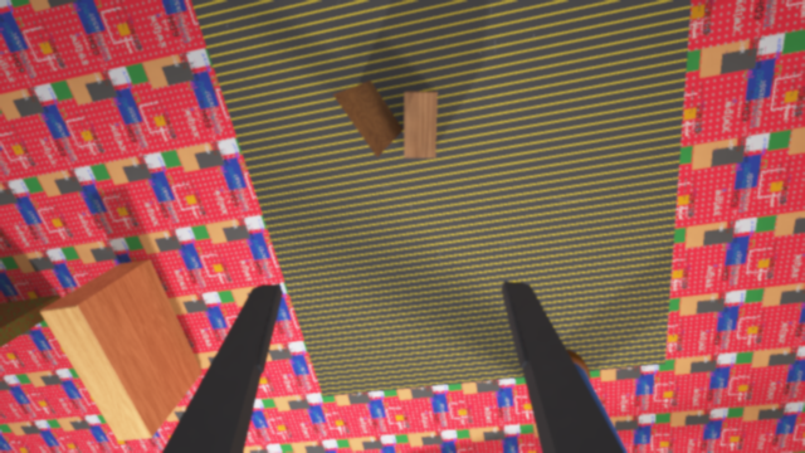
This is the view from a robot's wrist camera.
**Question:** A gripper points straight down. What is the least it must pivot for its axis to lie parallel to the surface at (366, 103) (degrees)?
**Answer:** 11

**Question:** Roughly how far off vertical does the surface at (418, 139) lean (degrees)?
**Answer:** 90

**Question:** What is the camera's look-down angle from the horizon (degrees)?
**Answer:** 69

